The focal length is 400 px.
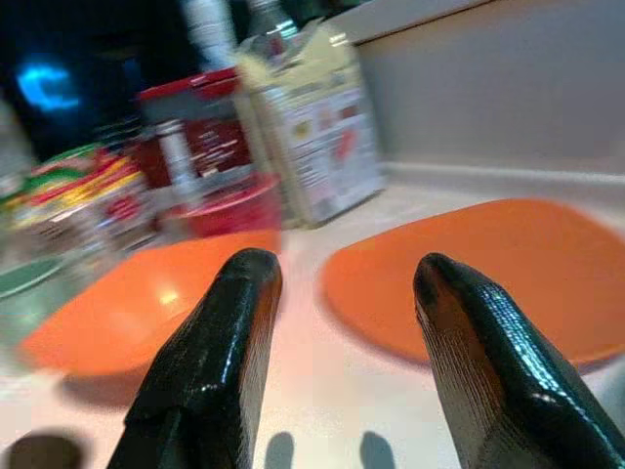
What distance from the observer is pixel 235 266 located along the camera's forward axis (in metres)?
0.09

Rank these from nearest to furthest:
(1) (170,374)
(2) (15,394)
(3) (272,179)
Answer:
1. (1) (170,374)
2. (2) (15,394)
3. (3) (272,179)

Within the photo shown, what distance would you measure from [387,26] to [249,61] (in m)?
0.17

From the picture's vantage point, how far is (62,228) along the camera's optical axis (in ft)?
1.43

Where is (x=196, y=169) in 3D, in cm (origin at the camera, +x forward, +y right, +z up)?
(50.2, -15.4, 8.1)

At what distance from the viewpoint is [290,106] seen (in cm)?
46.3

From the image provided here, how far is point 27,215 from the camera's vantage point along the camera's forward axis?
1.415ft

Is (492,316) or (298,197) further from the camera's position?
(298,197)

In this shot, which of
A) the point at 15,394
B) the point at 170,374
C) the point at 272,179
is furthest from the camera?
the point at 272,179

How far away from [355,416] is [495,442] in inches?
7.19

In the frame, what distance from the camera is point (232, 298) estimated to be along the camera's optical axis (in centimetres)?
7.3

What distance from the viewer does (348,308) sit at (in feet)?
1.03

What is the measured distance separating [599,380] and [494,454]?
205 millimetres

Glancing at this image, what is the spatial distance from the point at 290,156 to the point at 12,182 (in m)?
0.35

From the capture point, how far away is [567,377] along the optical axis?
0.196 feet

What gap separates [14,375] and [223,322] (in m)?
0.41

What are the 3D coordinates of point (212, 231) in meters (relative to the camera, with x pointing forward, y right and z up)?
(0.418, -0.112, 0.002)

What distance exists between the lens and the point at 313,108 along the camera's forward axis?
0.48 m

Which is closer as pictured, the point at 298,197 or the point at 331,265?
the point at 331,265

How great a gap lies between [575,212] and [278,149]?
316 mm

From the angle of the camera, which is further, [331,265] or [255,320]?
[331,265]

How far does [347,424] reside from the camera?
226 millimetres

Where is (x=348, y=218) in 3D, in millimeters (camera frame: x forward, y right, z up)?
(519, 39, 19)
